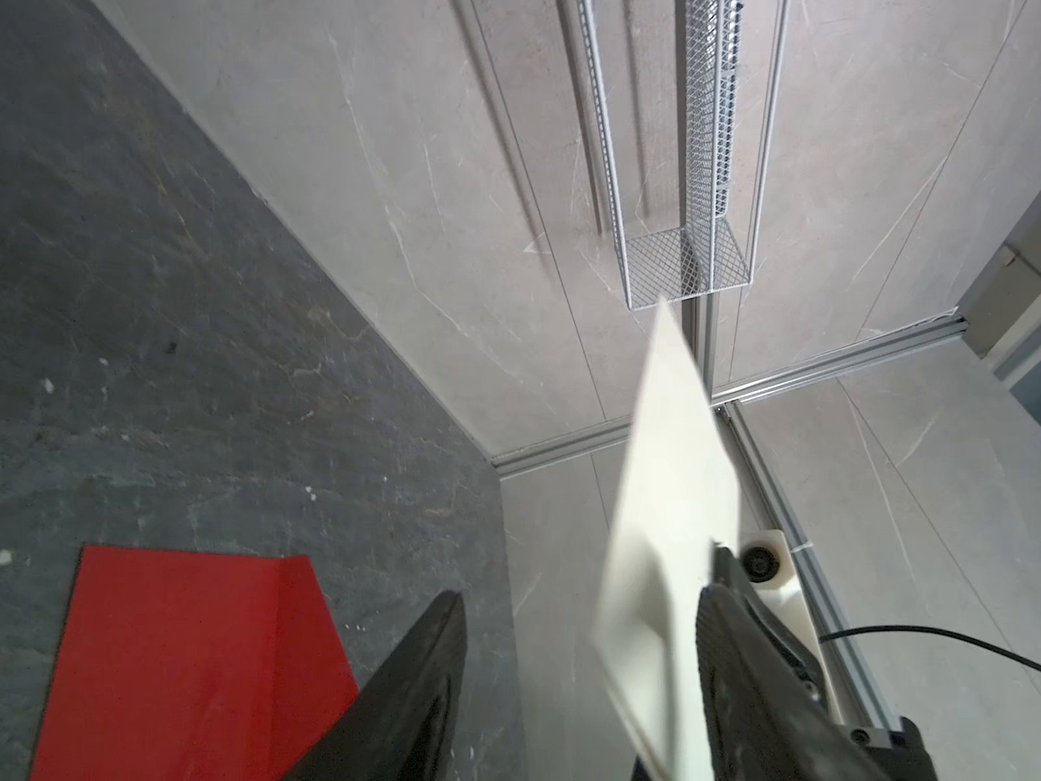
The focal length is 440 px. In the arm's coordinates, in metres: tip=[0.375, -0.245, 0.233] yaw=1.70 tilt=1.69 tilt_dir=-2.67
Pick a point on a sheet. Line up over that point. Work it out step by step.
Sheet: pixel (675, 487)
Going straight down, the gripper lands at: (578, 622)
Offset right in the picture ≈ -0.006 m (as if seen from straight overhead; perspective puts the point's pixel right of the landing spot)
Offset up in the picture ≈ 0.034 m
Picture right, in the arm's axes = (cos(yaw), sin(yaw)) = (cos(1.70), sin(1.70)) = (-0.129, 0.992)
Picture up, in the arm's axes = (-sin(yaw), cos(yaw)) = (-0.992, -0.129)
Move = offset right × picture right + offset up × picture up = -0.006 × (-0.129, 0.992) + 0.034 × (-0.992, -0.129) = (-0.033, -0.010) m
Goal = tip + move = (0.375, -0.245) + (-0.033, -0.010) = (0.342, -0.255) m
Distance to move = √((-0.033)² + (-0.010)²) = 0.034 m
Lined up before the move (within 0.02 m)? 0.034 ≥ 0.02, so no
